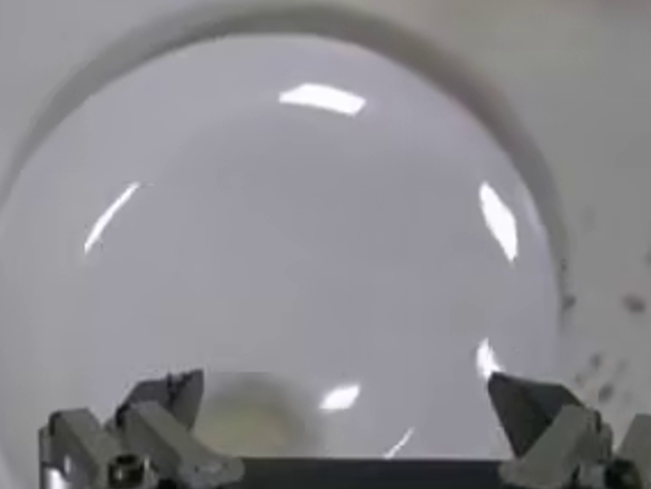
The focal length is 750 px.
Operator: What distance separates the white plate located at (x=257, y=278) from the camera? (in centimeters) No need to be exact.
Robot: approximately 41 cm
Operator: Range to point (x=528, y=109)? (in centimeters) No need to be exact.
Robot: approximately 43 cm
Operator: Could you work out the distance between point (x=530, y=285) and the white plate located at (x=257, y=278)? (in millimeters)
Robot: approximately 152 mm
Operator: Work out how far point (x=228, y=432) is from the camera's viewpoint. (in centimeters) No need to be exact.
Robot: approximately 42 cm
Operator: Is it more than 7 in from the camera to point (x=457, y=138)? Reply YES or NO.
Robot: YES
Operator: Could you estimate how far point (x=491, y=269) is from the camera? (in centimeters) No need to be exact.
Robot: approximately 42 cm
